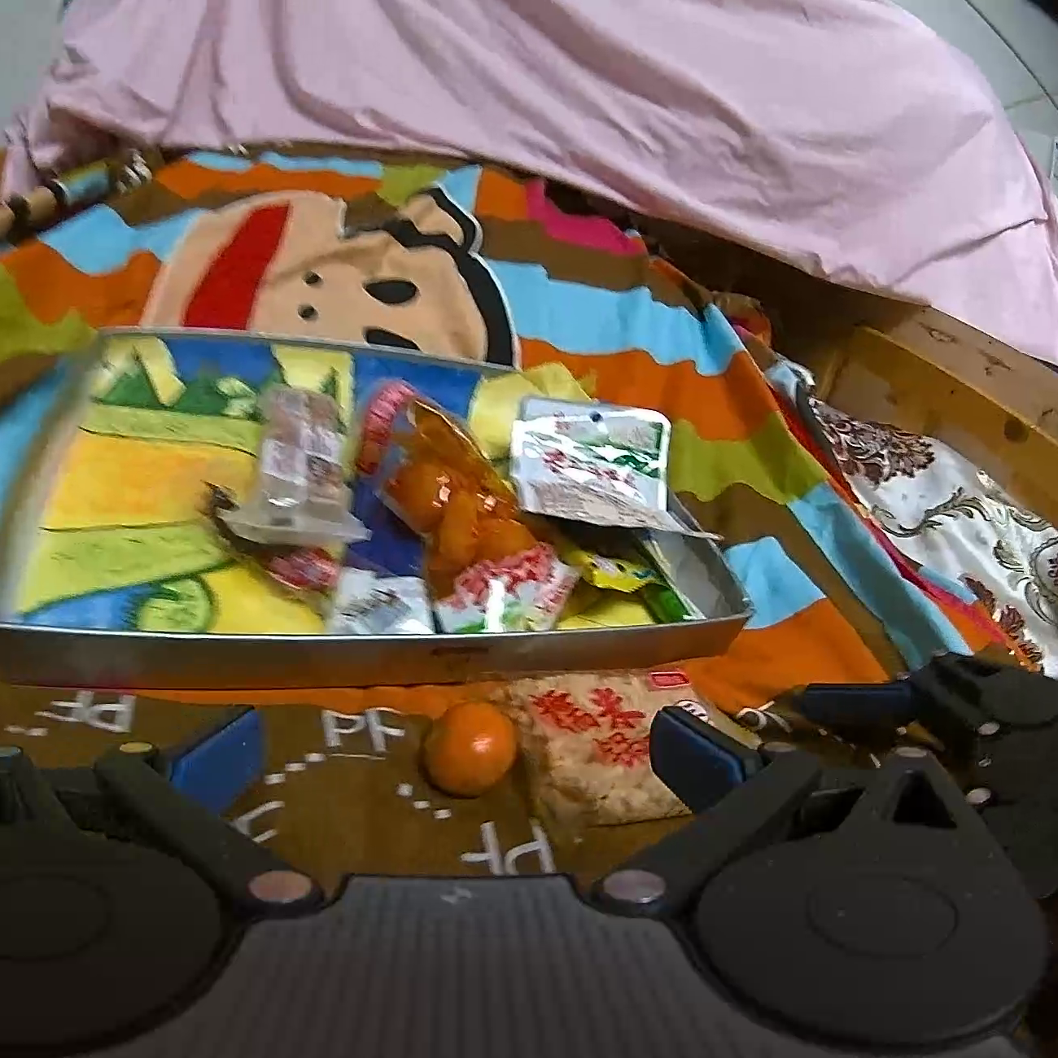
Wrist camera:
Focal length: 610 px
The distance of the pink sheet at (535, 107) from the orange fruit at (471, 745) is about 0.688 m.
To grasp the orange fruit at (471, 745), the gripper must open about 0.037 m.
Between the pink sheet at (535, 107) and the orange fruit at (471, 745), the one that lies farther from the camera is the pink sheet.
